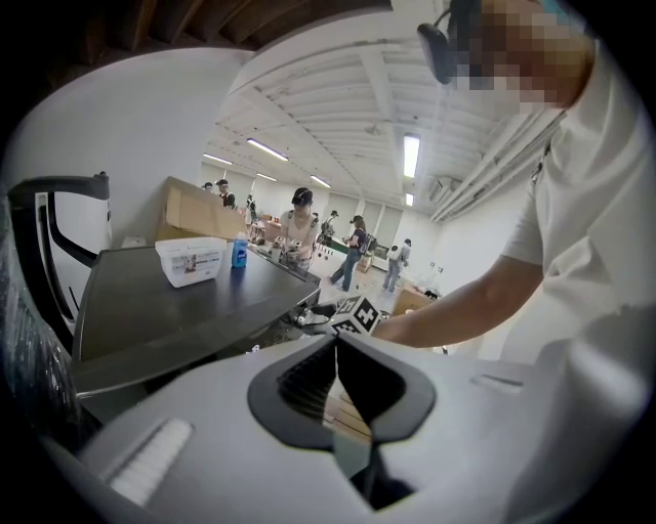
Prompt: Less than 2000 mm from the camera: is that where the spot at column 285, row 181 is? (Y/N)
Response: N

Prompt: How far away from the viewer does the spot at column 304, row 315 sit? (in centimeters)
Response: Looks like 41.0 cm.

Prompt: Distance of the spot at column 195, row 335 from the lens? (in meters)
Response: That's 0.191 m.

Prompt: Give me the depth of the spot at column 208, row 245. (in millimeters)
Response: The camera is 307 mm from the spot at column 208, row 245.

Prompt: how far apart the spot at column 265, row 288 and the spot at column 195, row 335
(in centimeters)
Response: I'd say 22.8 cm.

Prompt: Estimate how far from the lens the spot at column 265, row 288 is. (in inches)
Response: I'd estimate 16.1 in.

